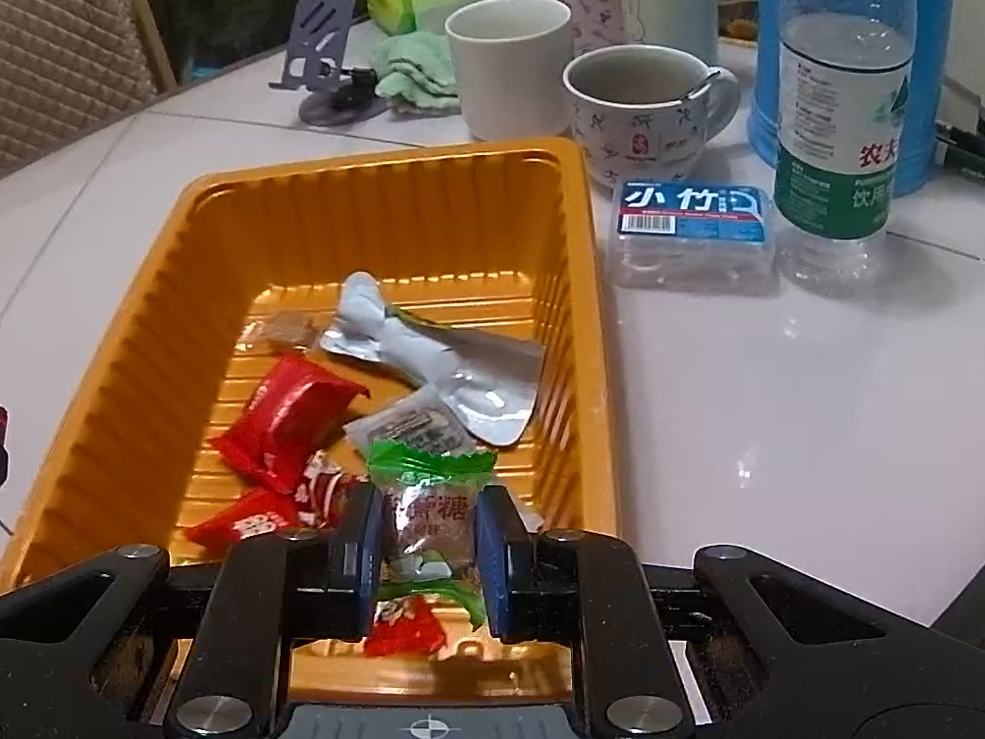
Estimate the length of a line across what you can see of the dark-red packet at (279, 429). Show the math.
True span: about 5.8 cm
Edge pixels: (245, 475), (326, 369)
Span in the image = sqrt((326 - 245)^2 + (475 - 369)^2) = 133 px
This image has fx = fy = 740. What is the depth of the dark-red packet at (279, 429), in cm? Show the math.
Depth = focal length * true span / span in the image = 740 * 5.8 / 133 = 32.3 cm
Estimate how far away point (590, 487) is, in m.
0.218
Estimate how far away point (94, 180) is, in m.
0.593
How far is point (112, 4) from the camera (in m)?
1.089
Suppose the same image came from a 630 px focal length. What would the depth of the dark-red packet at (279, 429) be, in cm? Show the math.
Depth = focal length * true span / span in the image = 630 * 5.8 / 133 = 27.5 cm
